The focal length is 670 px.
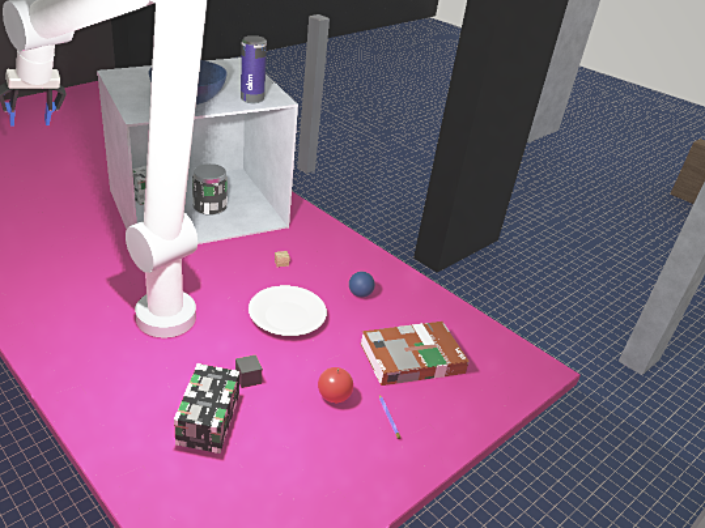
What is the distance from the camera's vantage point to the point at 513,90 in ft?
8.82

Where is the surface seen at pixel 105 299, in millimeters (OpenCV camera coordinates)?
(-516, 76, 1355)

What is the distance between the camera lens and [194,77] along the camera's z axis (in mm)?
983

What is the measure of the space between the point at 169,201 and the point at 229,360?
33.2cm

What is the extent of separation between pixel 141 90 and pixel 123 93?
0.139 feet

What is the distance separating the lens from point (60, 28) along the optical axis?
3.730ft

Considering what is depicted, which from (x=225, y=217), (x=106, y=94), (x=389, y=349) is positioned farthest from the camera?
(x=225, y=217)

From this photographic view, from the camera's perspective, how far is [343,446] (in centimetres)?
113.1

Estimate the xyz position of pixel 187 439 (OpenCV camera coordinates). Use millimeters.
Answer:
(-268, 288, 1071)

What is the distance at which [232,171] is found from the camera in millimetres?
1855

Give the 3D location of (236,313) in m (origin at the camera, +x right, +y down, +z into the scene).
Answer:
(-0.241, 0.102, 1.374)

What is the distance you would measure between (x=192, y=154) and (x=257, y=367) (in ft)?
2.61

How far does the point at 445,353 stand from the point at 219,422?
18.44 inches

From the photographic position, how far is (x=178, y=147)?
1.05 meters

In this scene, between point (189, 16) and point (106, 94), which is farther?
point (106, 94)

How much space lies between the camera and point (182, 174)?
1097 mm

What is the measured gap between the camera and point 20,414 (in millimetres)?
2069

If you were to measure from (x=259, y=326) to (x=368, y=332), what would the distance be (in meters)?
0.21

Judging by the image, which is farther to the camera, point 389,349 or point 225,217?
point 225,217

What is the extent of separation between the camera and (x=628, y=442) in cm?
233.6

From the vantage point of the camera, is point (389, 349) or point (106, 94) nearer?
point (389, 349)

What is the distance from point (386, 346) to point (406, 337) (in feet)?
0.17

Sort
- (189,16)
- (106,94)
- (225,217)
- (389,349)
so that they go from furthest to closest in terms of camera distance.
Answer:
(225,217)
(106,94)
(389,349)
(189,16)
